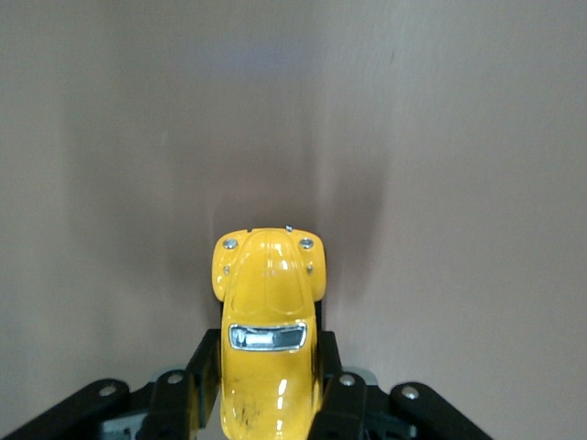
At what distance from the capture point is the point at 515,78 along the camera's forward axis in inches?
5.71

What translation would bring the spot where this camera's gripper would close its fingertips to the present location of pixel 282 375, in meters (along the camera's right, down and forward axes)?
(0.006, -0.002, -0.031)

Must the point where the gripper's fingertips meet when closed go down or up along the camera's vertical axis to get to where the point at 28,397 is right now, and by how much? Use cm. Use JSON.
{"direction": "down", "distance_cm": 2.6}

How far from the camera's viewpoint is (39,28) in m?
0.14

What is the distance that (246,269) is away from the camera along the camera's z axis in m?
0.14

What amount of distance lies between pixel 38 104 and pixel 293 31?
11.3 cm

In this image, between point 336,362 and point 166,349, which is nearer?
point 336,362

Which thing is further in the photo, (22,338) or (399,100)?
(22,338)

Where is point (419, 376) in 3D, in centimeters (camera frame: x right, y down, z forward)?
(5.9, 7.3, 16.7)

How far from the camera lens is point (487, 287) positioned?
160mm

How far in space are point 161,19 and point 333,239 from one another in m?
0.12

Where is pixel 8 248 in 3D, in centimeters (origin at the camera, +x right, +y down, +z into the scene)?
(-13.1, 1.3, 16.0)

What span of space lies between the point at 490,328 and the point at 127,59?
0.652ft

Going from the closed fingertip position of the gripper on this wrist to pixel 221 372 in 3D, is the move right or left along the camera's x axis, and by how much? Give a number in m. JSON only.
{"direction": "left", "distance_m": 0.020}

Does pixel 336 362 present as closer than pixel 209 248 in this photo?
Yes

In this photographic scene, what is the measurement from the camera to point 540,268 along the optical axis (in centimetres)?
15.8

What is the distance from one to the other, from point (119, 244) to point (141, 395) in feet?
0.23

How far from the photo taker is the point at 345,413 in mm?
94

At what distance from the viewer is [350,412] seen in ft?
0.32

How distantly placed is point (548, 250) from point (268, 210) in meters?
0.12

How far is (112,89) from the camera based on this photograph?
0.15 meters

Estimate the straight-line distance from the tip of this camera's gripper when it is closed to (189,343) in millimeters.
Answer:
39

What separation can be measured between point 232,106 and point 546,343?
178 millimetres

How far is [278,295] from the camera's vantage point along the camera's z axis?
0.14m

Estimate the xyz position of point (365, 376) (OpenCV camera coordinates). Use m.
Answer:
(0.032, 0.070, 0.161)
